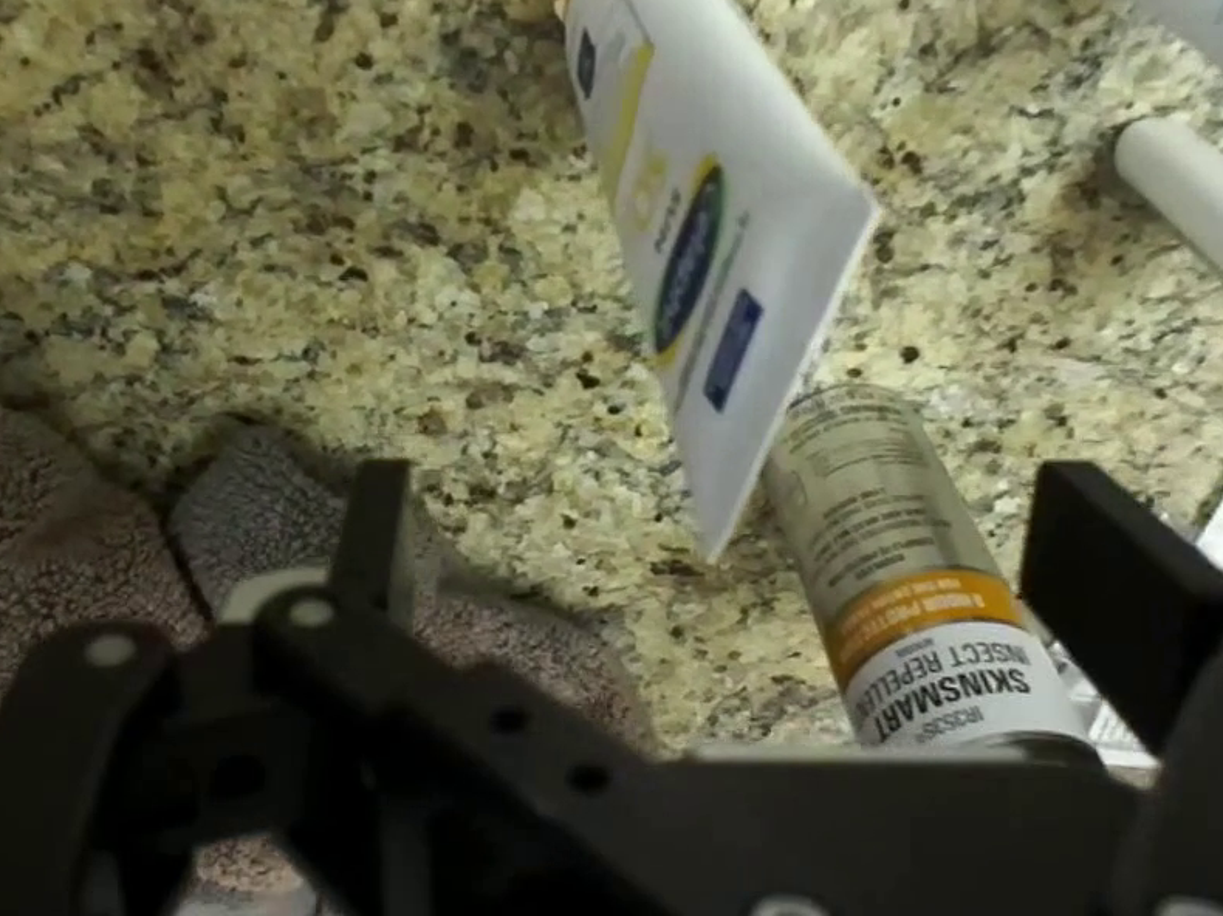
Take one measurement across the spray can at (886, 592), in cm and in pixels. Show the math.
Actual size: about 4.9 cm
Edges: (817, 624), (986, 548)
Size in pixels = sqrt((986 - 817)^2 + (624 - 548)^2) = 185 px
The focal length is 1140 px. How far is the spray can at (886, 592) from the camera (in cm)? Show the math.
Depth = focal length * actual size / size in pixels = 1140 * 4.9 / 185 = 30.2 cm
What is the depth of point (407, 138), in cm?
28.7
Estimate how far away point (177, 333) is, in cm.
32.0
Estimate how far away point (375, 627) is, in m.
0.113
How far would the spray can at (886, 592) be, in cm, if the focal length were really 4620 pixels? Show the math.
Depth = focal length * actual size / size in pixels = 4620 * 4.9 / 185 = 122.4 cm
